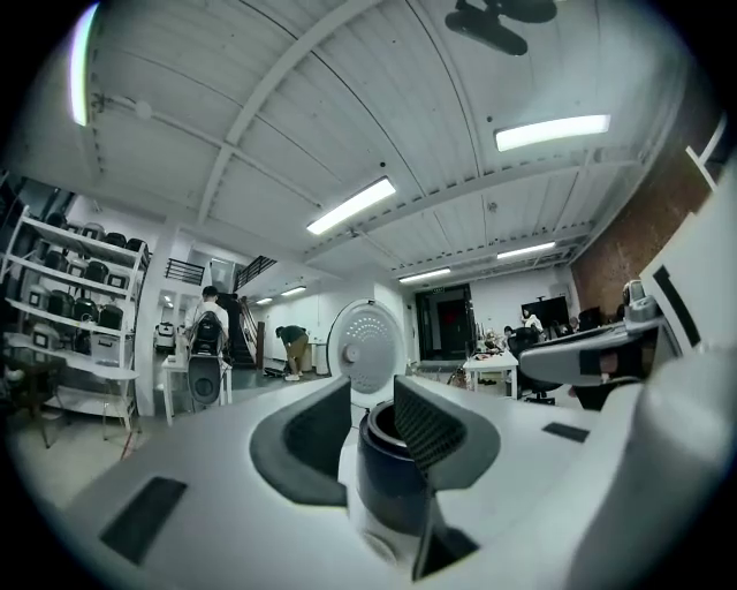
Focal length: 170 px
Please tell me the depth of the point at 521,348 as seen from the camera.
5.8 feet.
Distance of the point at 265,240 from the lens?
9.1 feet.
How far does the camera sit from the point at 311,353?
13.6 feet.
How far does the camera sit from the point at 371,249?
11.1 feet.
